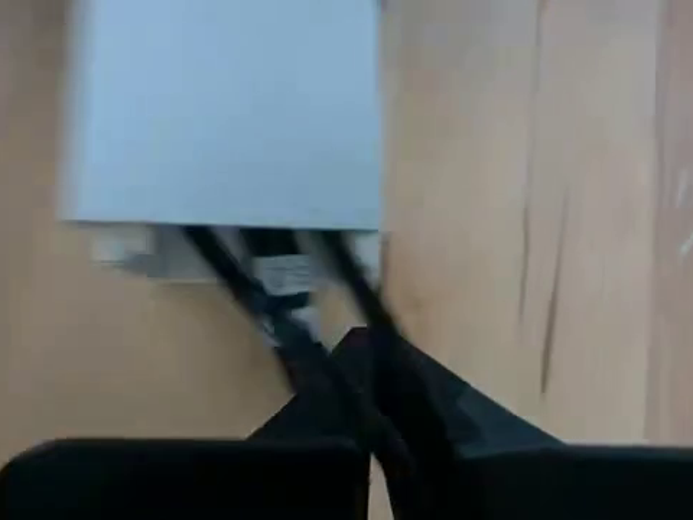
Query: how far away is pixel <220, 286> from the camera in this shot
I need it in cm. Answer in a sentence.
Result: Along the camera's viewing axis, pixel <220, 286> is 13.4 cm out.
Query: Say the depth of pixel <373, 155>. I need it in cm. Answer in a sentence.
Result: From the viewpoint of this photo, pixel <373, 155> is 10.2 cm away.
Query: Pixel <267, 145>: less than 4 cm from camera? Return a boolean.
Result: false
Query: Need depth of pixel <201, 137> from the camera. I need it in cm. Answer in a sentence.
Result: The distance from the camera to pixel <201, 137> is 9.6 cm.
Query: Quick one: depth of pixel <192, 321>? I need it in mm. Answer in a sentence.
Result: From the viewpoint of this photo, pixel <192, 321> is 130 mm away.
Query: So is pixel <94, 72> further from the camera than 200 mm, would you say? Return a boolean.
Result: false
